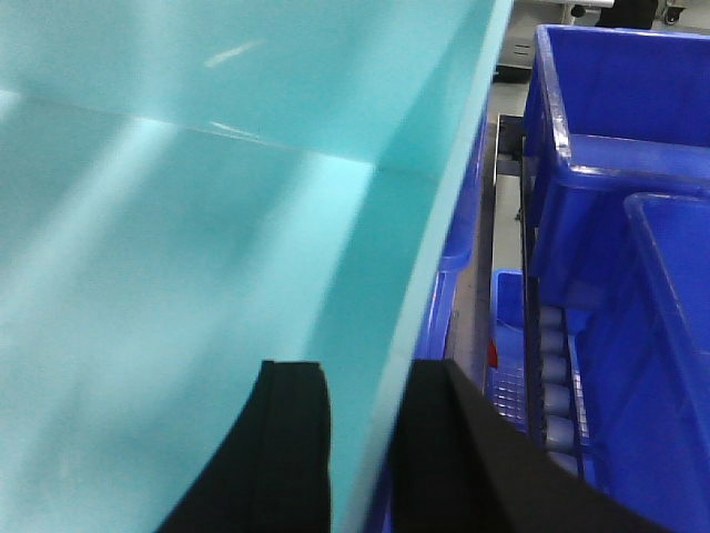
Compared to the point at (388, 463), how much farther from the lens is the point at (2, 355)? Answer in a sentence.
It's 7.8 cm farther away.

Please estimate how far the point at (2, 355) lies from the point at (293, 157). Answer in a sentence.
I get 13.0 cm.

Looking at this photo, what's the depth of the point at (447, 341)? Tell me briefly.
Looks like 52.1 cm.

Can you measure the point at (388, 463) to the point at (447, 341)? Answer in a sentence.
They're about 42.8 cm apart.

What is the distance between the camera and the point at (293, 157)? Answer in a sentence.
The camera is 23.9 cm from the point at (293, 157).

What is the distance between the camera and the point at (205, 516)? Answer in a sentence.
It's 7.0 cm away.

